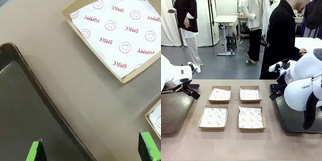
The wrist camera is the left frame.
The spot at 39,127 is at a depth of 24.9 cm.
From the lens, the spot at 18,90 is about 26.6 cm away.
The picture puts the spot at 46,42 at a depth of 27.7 cm.
